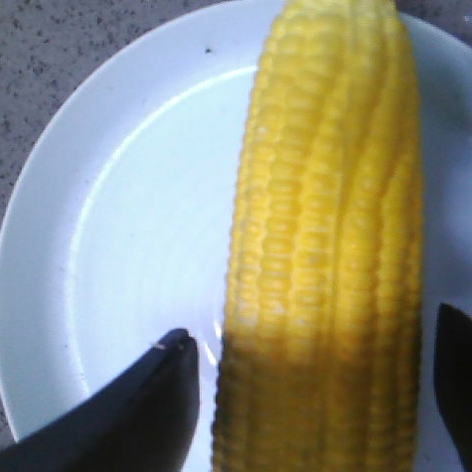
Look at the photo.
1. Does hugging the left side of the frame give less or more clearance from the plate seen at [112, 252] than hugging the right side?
less
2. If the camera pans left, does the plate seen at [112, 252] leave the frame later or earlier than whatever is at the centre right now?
later
